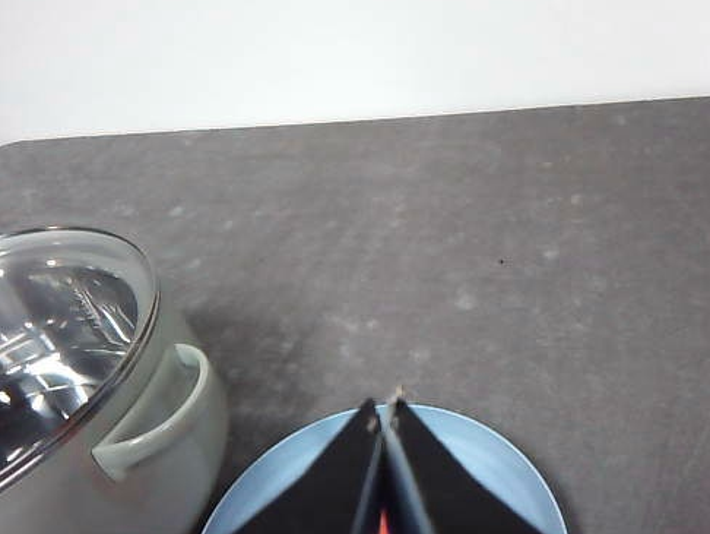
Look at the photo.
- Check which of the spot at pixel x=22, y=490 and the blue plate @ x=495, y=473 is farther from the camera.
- the blue plate @ x=495, y=473
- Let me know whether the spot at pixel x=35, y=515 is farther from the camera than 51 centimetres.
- no
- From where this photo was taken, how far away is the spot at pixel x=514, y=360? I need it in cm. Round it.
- 45 centimetres
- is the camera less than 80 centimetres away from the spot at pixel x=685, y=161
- yes
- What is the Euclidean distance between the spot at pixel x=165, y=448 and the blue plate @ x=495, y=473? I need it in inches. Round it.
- 7 inches
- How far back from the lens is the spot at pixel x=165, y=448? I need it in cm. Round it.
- 31 centimetres
